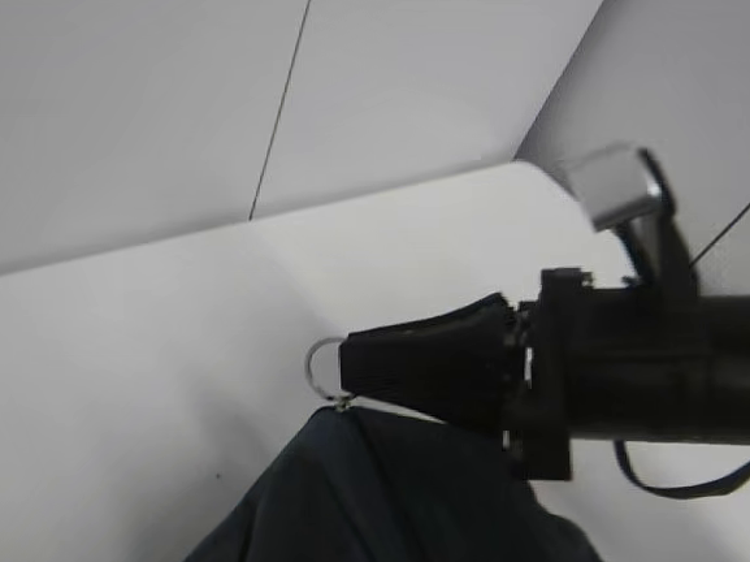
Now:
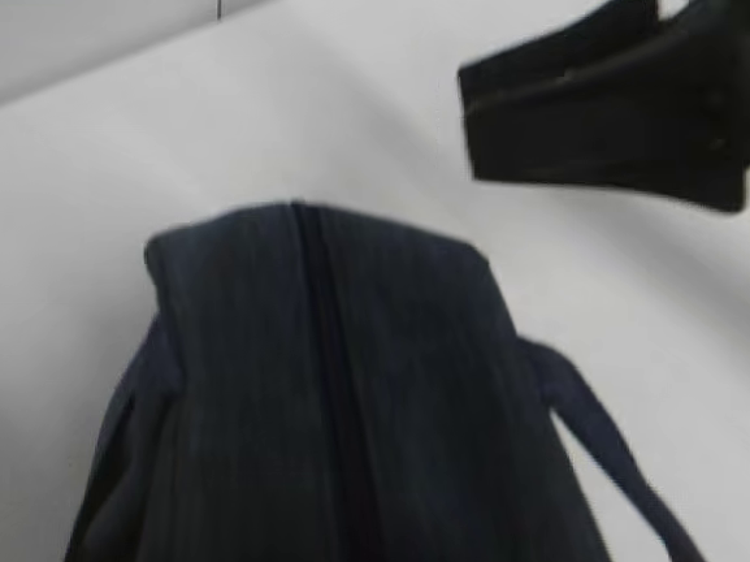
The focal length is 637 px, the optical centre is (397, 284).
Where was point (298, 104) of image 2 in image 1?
[272, 329]
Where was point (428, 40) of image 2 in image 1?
[387, 289]
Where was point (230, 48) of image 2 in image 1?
[222, 280]
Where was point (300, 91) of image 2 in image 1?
[276, 318]
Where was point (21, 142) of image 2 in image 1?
[25, 339]
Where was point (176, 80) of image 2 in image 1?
[171, 300]
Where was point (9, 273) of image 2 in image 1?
out of view
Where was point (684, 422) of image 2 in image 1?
out of view
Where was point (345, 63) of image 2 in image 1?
[316, 299]
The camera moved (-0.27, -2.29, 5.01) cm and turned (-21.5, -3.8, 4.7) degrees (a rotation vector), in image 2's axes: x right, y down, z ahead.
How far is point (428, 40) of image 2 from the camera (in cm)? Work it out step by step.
Match in image 1: (387, 289)
Lens distortion: small
With the camera's turn undone = (387, 289) rotated by (21.5, 3.8, -4.7) degrees = (421, 38)
Parallax in x = 421 - 428 = -7 px, too small to triangulate
Depth ≈ 42.9 cm
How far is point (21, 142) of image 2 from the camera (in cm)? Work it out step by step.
Match in image 1: (25, 339)
Lens distortion: small
With the camera's turn undone = (25, 339) rotated by (21.5, 3.8, -4.7) degrees = (66, 126)
Parallax in x = 66 - 21 = 45 px
Pixels from centre = 66 - 397 = -331 px
Depth = (focal length × move right - pixels from centre × move ahead) / parallax = (637 × (-0.27) - (-331) × 5.01) / 45 = (-171.99 - (-1658.31)) / 45 = 1486.32 / 45 = 33.0 cm
